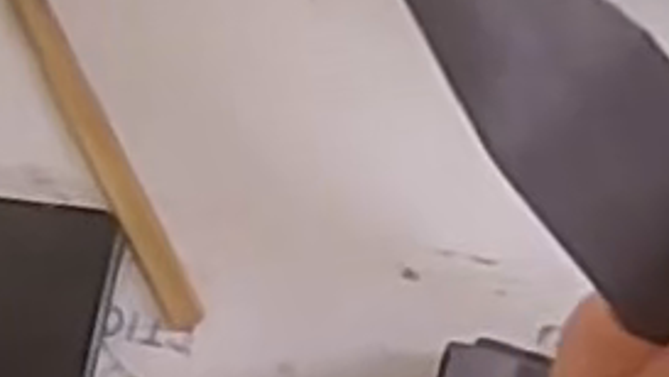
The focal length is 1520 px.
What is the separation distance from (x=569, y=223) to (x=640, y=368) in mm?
36

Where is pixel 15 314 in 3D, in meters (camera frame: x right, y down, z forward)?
(-0.116, 0.047, 0.573)

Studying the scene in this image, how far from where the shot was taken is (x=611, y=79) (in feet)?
1.059

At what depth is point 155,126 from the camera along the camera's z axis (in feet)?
2.006

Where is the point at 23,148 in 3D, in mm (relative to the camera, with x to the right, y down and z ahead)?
(-121, -16, 611)

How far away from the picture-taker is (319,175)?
1.987 ft

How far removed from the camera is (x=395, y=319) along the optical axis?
58.0cm

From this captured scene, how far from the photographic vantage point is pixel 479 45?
0.326 meters

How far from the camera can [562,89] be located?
324 mm

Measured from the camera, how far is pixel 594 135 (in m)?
0.324

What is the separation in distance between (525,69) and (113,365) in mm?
294

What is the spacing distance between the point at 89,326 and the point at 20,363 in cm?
2.7

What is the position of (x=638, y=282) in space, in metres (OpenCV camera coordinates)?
(0.066, 0.021, 0.327)

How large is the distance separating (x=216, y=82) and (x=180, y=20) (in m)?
0.031

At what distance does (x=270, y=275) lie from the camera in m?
0.589

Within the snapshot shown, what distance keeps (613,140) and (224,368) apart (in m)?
0.282

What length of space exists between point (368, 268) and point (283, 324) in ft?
0.132

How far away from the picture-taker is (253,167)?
0.605m
